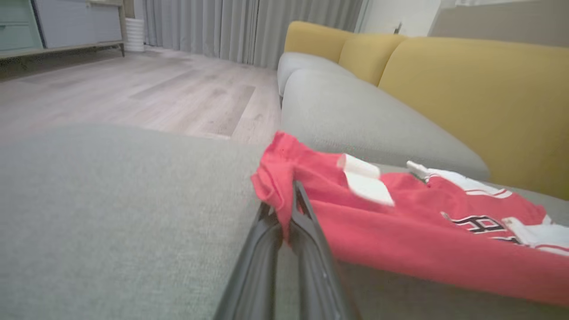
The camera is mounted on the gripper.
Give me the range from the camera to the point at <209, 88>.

184.6 cm

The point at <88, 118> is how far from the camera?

105.1 cm

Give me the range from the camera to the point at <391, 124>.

62.5 cm

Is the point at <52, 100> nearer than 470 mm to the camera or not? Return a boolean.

false

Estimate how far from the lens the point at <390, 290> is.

16.2 cm

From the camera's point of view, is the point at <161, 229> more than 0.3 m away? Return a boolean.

false

